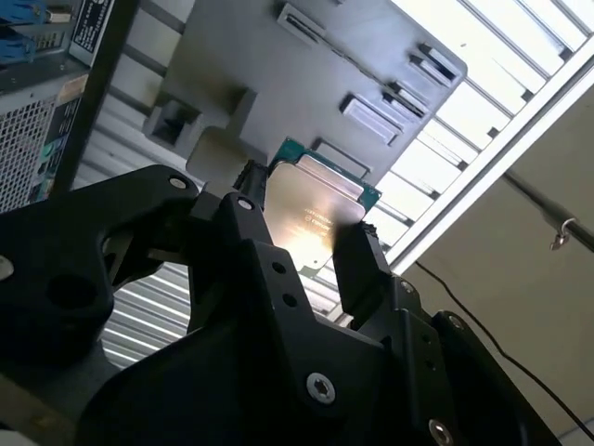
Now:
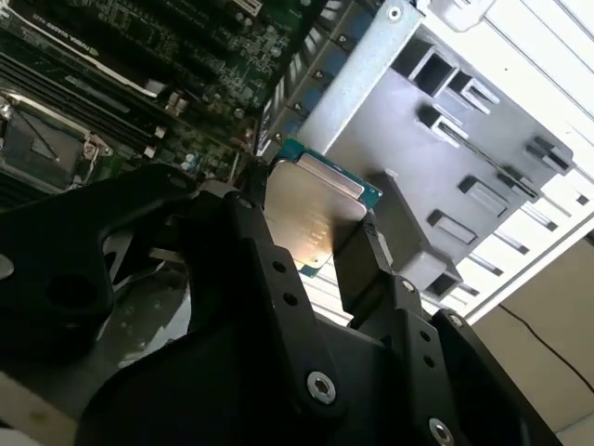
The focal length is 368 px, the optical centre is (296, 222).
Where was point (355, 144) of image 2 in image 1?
[207, 52]
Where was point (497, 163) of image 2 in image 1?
[378, 77]
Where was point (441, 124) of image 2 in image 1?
[290, 17]
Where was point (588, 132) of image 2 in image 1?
[485, 42]
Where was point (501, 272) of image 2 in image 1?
[413, 223]
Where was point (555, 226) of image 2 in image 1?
[465, 164]
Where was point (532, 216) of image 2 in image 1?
[436, 150]
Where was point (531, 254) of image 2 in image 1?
[443, 199]
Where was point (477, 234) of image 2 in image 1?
[371, 170]
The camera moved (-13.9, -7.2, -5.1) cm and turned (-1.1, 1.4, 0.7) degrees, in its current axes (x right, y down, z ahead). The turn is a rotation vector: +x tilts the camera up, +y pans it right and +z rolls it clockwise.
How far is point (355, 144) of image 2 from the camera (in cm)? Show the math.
Match in image 1: (207, 52)
Lens distortion: small
Corrected for the turn = (207, 52) rotated by (1.1, -1.4, -0.7) degrees = (194, 43)
Parallax in x = 194 - 355 = -161 px
Pixels from centre = 194 - 296 = -102 px
Depth = (focal length * move right - pixels from centre * move ahead) / parallax = (368 * (-13.9) - (-102) * (-5.1)) / (-161) = (-5115.2 - 520.2) / (-161) = -5635.4 / (-161) = 35.0 cm
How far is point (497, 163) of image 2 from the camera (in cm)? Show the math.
Match in image 1: (378, 77)
Lens distortion: small
Corrected for the turn = (378, 77) rotated by (1.1, -1.4, -0.7) degrees = (367, 69)
Parallax in x = 367 - 497 = -130 px
Pixels from centre = 367 - 296 = 71 px
Depth = (focal length * move right - pixels from centre * move ahead) / parallax = (368 * (-13.9) - 71 * (-5.1)) / (-130) = (-5115.2 - (-362.1)) / (-130) = -4753.1 / (-130) = 36.6 cm
